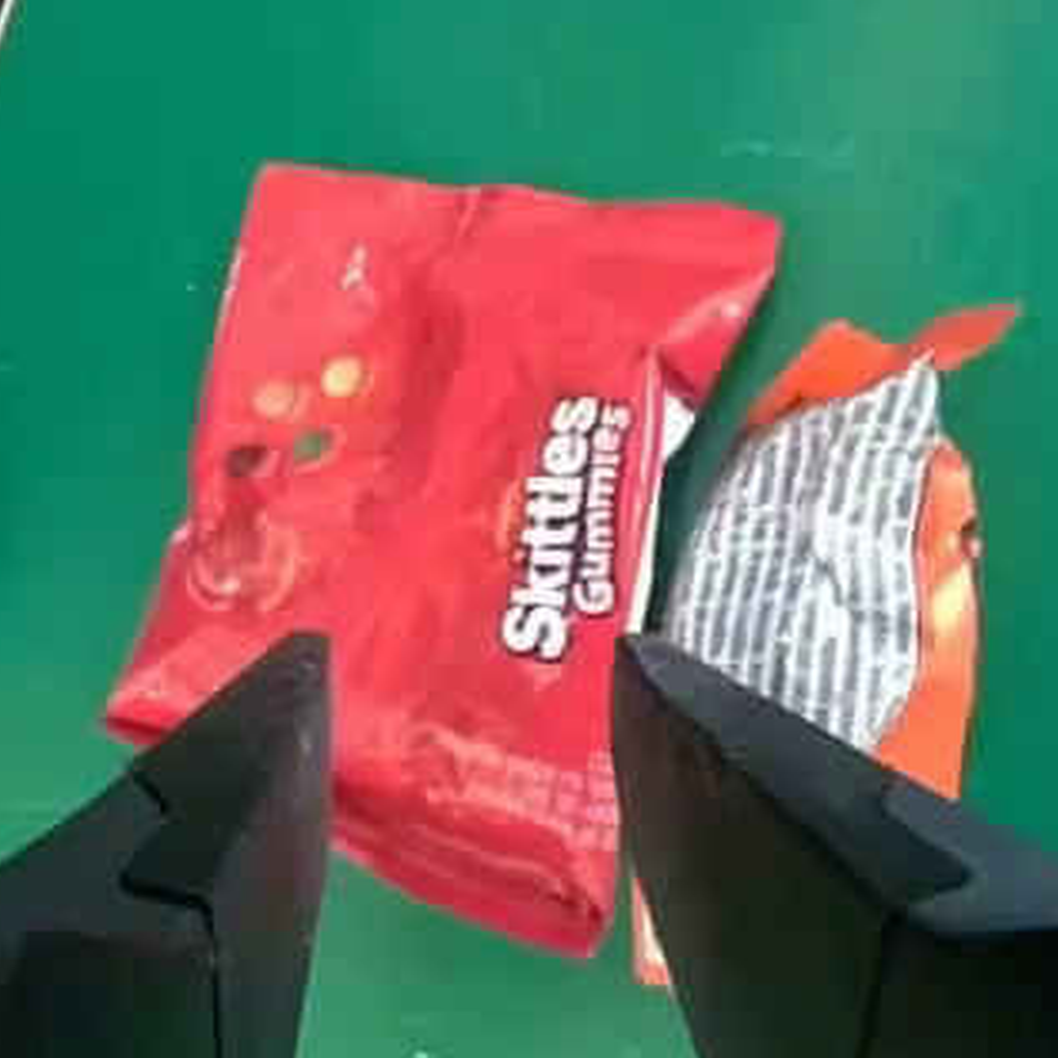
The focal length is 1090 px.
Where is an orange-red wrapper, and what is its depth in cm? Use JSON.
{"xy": [852, 585], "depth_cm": 11.7}
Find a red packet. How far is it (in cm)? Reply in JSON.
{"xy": [452, 535], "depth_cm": 13.7}
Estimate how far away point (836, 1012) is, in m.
0.07
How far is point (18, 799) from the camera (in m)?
0.17
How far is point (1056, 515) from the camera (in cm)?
12.7
